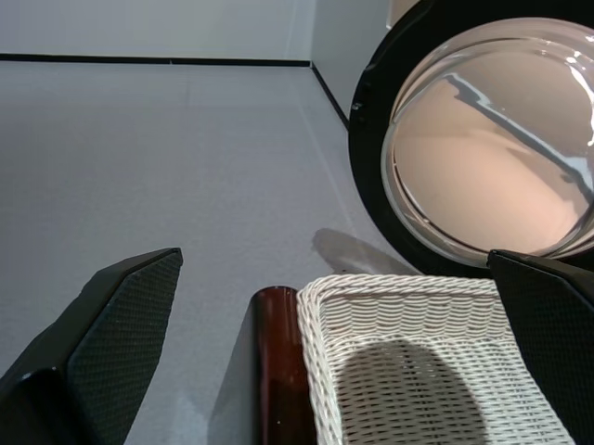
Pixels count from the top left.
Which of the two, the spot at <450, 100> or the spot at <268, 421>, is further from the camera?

Measured from the camera, the farther of the spot at <450, 100> and the spot at <268, 421> is the spot at <450, 100>.

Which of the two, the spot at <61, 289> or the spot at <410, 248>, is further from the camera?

Measured from the camera, the farther of the spot at <61, 289> and the spot at <410, 248> is the spot at <61, 289>.

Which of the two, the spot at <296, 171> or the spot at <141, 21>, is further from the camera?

Measured from the camera, the farther of the spot at <296, 171> and the spot at <141, 21> is the spot at <141, 21>.

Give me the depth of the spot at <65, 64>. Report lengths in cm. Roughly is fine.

Relative to the camera, the spot at <65, 64> sits at a depth of 145 cm.

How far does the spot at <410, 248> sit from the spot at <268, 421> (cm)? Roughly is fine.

Measured point to point, the spot at <268, 421> and the spot at <410, 248> are 36 cm apart.

